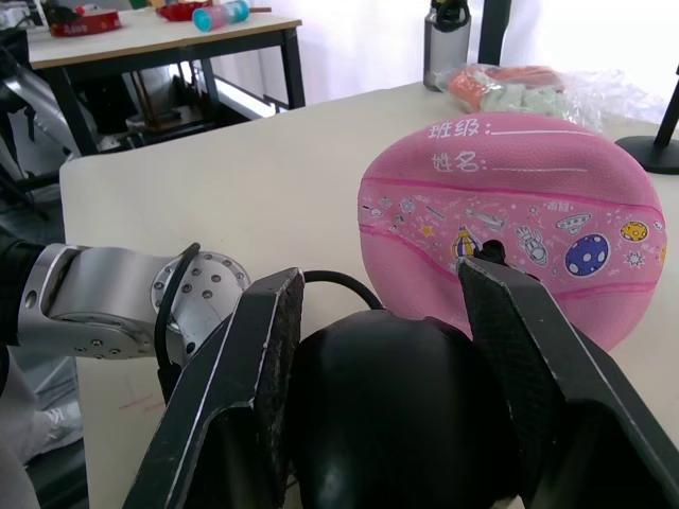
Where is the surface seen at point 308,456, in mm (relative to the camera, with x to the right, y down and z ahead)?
(-5, 32, 66)

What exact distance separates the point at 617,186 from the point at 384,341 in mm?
184

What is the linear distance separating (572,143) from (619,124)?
1.521 ft

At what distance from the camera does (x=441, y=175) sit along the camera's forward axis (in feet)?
0.800

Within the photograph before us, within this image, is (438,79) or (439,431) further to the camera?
(438,79)

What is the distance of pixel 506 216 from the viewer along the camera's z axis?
0.227m

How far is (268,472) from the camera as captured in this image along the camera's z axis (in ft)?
0.204

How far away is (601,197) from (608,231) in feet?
0.057

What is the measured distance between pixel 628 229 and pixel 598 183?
26mm

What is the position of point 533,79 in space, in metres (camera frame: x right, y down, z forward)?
(0.299, -0.269, 0.638)

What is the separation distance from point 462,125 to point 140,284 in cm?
20.4

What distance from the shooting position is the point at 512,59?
88.2 cm

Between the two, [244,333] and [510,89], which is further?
[510,89]

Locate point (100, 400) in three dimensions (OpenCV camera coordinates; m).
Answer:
(-0.160, 0.098, 0.277)

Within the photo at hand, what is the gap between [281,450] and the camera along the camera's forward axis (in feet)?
0.225

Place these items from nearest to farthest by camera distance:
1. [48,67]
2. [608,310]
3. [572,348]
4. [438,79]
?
[572,348]
[608,310]
[438,79]
[48,67]

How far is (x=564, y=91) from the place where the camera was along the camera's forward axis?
0.585m

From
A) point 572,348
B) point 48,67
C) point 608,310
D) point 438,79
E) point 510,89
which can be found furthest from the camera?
point 48,67

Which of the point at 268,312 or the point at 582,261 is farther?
the point at 582,261

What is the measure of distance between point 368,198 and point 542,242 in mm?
102

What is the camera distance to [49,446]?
3.260ft

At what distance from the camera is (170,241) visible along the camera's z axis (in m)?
0.431

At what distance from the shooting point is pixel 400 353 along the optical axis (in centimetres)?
7.3
